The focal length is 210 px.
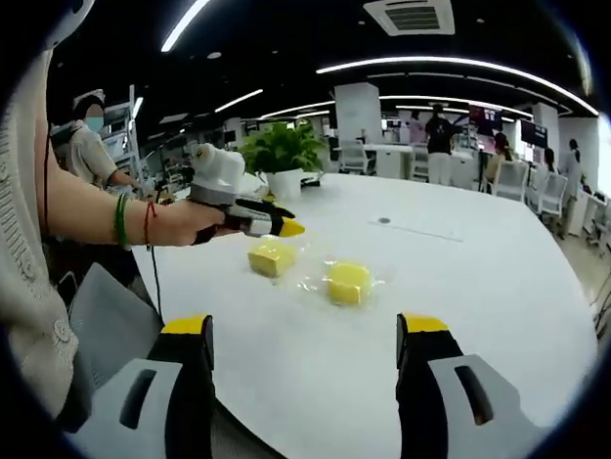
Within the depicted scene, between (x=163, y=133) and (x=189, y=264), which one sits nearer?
(x=189, y=264)

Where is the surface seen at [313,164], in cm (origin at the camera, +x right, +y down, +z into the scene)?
(3.3, -27.2, 84.3)

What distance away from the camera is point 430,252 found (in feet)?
1.375

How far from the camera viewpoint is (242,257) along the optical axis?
0.494 meters

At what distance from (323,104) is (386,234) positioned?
19.008 ft

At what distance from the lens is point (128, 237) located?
0.205m

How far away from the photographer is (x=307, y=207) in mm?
771

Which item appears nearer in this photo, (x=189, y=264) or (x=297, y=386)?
(x=297, y=386)

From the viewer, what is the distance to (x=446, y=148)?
209.5 centimetres

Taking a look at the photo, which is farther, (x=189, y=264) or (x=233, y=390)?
(x=189, y=264)

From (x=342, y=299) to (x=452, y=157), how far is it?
2.949 meters

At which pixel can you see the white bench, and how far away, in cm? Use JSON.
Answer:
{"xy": [459, 289], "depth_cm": 29.7}

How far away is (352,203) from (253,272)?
1.594 ft

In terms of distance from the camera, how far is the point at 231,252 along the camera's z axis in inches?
20.73

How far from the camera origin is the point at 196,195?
0.238 meters

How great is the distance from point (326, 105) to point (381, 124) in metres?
1.684

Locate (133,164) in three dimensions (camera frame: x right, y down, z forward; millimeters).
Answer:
(-1791, -664, 1513)

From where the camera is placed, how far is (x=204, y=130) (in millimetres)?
5029
